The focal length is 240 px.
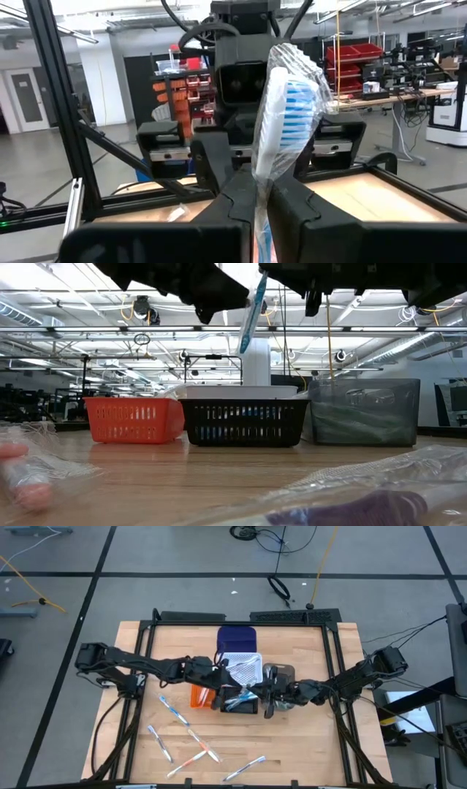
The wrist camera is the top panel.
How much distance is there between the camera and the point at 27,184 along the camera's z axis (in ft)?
9.94

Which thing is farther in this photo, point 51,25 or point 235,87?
point 51,25

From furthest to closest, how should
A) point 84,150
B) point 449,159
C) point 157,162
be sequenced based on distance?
point 449,159 → point 84,150 → point 157,162

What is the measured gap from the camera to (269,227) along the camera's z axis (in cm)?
9.2

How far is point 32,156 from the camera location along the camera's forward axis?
13.578 ft

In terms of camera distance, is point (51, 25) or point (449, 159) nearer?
point (51, 25)

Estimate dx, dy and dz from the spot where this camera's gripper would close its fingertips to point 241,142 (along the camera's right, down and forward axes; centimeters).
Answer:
(-0.5, -1.0, 9.0)

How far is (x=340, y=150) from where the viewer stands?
0.20 metres

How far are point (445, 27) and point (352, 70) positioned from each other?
279.2cm

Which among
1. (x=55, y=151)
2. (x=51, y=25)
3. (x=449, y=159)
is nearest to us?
(x=51, y=25)

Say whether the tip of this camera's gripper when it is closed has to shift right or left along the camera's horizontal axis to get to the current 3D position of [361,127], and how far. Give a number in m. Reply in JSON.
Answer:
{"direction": "right", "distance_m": 0.091}

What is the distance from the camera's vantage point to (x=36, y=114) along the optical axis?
4.73 metres

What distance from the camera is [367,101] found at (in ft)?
7.59

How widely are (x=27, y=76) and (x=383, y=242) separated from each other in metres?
6.19

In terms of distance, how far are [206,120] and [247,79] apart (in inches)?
83.60

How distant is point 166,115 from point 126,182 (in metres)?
0.97

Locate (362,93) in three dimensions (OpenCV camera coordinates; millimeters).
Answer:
(1370, -421, 2517)

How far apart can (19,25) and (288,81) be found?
5842 millimetres

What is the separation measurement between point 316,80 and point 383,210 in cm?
51.1

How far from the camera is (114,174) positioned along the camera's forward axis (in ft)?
10.11

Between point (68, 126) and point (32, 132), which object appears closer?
point (68, 126)

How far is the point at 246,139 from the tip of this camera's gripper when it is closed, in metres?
0.09

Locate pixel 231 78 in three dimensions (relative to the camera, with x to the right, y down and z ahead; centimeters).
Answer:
(-0.3, -4.1, 17.9)

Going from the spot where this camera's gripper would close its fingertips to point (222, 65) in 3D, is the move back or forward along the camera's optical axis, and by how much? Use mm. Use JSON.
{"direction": "forward", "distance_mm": 63}

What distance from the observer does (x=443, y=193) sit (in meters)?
1.96

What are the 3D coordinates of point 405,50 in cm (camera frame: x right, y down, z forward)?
(246.7, -118.4, 335.7)

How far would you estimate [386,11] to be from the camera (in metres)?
4.71
